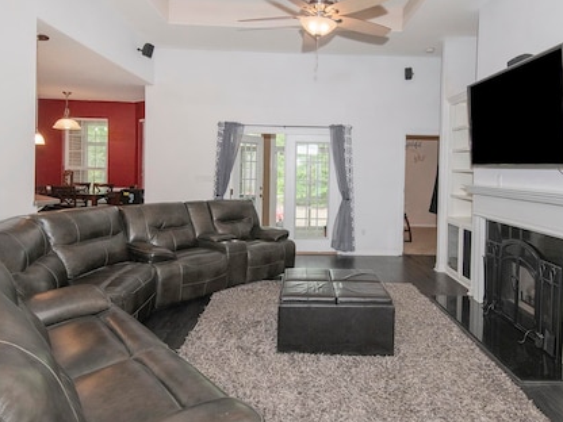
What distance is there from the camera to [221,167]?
6679mm

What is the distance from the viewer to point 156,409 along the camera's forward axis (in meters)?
1.58

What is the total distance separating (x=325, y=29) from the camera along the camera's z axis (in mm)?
3519

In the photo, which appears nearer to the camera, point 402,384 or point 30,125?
point 402,384

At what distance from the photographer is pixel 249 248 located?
4852mm

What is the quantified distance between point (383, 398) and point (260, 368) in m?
0.83

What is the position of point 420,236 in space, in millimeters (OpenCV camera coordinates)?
(2978, 530, 8555)

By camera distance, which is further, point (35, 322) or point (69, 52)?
point (69, 52)

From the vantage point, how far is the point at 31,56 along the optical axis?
12.0 feet

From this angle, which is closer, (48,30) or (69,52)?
(48,30)

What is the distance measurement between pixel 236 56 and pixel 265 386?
5.46m

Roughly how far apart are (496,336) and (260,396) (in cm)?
206

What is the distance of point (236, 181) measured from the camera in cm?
698

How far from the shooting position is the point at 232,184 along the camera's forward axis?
694 cm

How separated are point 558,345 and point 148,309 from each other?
3284 millimetres

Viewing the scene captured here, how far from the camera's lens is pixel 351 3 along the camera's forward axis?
3324 mm

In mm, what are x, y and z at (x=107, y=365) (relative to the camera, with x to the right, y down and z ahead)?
(-765, 688, 1932)

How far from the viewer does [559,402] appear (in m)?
2.35

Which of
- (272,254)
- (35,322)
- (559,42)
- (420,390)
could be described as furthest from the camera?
(272,254)

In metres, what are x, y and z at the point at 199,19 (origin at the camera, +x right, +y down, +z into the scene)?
(-1.07, -2.55, 5.51)

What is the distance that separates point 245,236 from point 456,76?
11.6 ft

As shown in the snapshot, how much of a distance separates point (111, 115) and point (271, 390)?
26.6 ft

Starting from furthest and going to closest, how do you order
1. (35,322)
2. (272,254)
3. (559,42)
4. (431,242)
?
(431,242)
(272,254)
(559,42)
(35,322)
